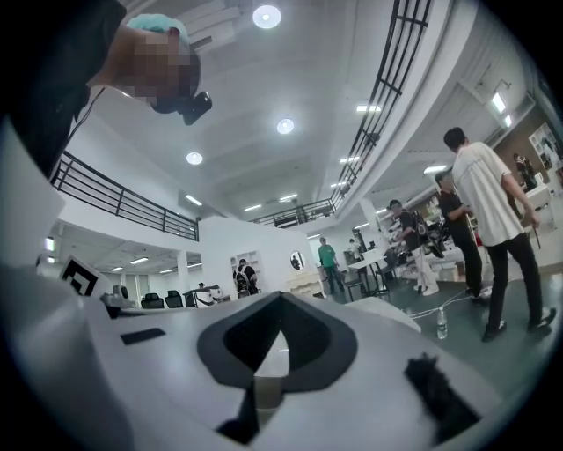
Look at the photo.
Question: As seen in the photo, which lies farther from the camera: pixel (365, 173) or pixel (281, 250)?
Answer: pixel (281, 250)

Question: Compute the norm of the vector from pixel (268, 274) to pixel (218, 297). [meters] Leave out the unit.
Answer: 1.73

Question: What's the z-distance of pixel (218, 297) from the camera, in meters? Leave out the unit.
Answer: 3.53

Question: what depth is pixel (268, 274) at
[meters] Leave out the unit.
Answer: 3.85

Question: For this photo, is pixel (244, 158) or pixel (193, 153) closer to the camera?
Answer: pixel (193, 153)

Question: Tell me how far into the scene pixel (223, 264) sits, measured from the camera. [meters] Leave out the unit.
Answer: 3.99

